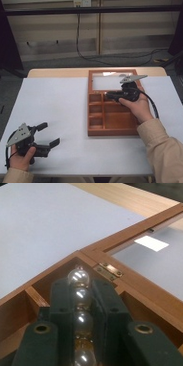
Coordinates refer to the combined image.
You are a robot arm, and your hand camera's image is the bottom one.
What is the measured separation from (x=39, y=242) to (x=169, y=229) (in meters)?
0.19

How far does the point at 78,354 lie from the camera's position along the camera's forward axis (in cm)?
7.8

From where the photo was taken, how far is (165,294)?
18.1 cm

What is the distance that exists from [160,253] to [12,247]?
210 mm

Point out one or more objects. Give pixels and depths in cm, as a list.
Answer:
- pearl pin (80,312): 8.7 cm

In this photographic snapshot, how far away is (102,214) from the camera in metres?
0.35

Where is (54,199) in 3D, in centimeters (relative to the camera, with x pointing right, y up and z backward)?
(-7.3, 14.4, -40.1)

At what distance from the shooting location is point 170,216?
0.973 ft

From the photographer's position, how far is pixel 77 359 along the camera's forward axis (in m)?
0.08

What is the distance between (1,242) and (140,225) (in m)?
0.21

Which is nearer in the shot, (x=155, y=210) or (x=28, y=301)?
(x=28, y=301)

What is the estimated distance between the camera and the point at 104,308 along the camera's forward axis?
0.252 ft

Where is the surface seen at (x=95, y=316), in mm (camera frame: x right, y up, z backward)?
(1, -17, -83)

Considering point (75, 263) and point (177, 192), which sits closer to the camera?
point (75, 263)

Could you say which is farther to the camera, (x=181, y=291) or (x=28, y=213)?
(x=28, y=213)

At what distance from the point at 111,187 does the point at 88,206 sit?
118 mm

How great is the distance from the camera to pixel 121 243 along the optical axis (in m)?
0.24

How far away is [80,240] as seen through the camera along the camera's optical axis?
1.019ft
